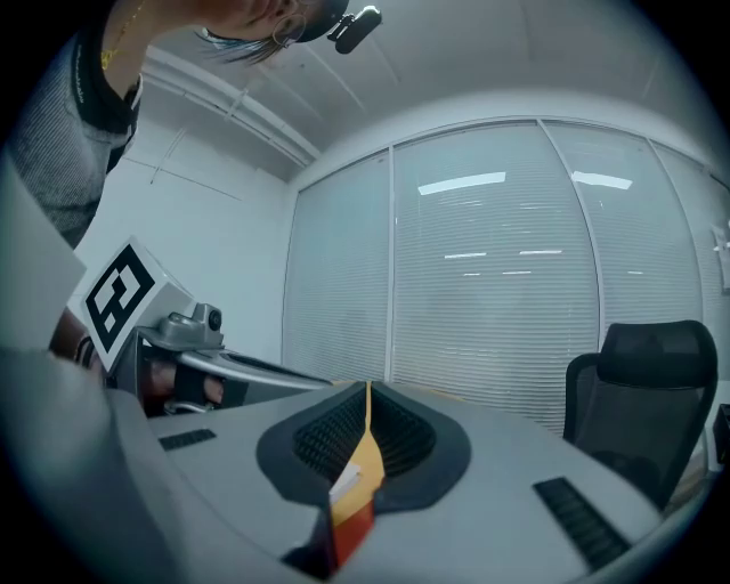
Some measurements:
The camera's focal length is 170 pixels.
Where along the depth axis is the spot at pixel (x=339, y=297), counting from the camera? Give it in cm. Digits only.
116.2
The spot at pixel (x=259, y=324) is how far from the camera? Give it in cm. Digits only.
142.9
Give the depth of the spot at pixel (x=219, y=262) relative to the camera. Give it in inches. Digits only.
46.8
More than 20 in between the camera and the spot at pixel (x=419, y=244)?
yes
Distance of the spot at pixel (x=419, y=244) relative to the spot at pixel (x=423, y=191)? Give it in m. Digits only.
0.348
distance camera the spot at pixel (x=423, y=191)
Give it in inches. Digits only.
36.2
